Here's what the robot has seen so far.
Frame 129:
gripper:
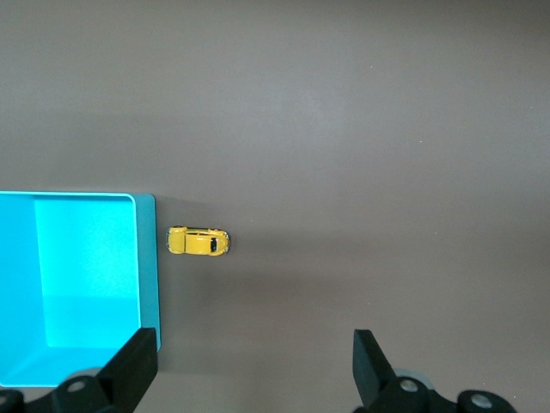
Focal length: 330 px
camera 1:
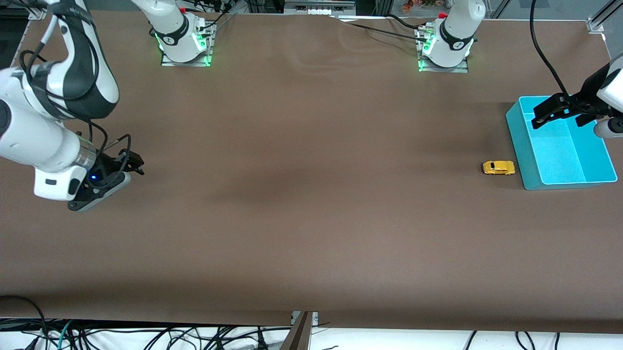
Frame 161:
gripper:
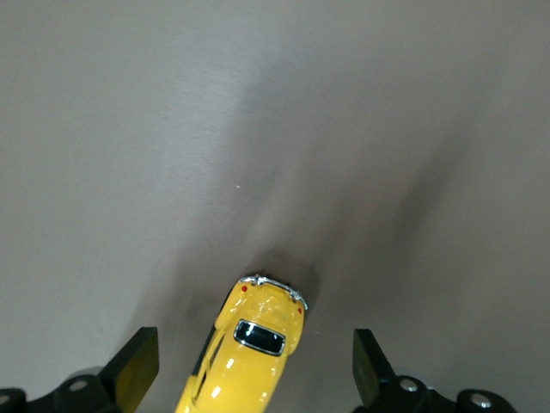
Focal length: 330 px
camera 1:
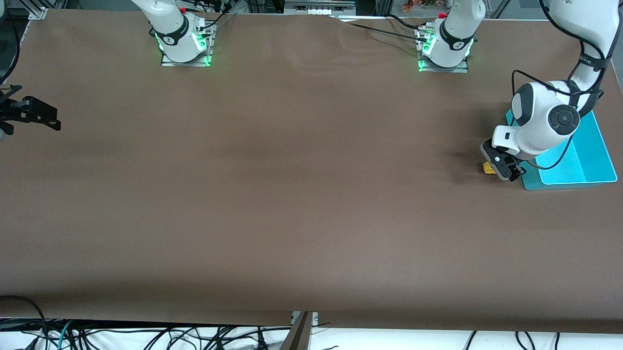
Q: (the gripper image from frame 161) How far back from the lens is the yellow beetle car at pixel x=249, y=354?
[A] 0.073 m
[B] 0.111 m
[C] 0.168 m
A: C
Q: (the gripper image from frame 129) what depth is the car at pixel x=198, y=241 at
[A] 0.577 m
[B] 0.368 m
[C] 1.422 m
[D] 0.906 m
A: A
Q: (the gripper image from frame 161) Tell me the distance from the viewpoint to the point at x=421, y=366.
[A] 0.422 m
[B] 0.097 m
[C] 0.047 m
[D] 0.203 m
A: D
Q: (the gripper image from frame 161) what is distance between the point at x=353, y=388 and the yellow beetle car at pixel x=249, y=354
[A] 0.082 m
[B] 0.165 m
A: A
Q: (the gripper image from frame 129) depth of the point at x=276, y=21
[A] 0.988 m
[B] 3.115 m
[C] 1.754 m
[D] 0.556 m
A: D
